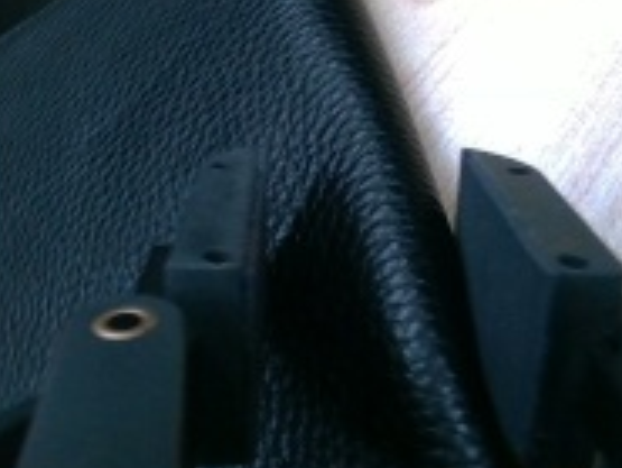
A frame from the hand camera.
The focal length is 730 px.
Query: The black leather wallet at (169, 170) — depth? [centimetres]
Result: 11.8 cm.
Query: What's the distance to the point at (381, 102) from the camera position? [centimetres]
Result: 10.2 cm.
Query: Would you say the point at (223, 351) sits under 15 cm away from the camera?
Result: Yes.
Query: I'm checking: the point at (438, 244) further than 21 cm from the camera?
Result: No.
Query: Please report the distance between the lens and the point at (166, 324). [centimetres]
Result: 6.9 cm.
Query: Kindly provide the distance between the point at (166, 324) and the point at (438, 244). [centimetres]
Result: 3.9 cm.
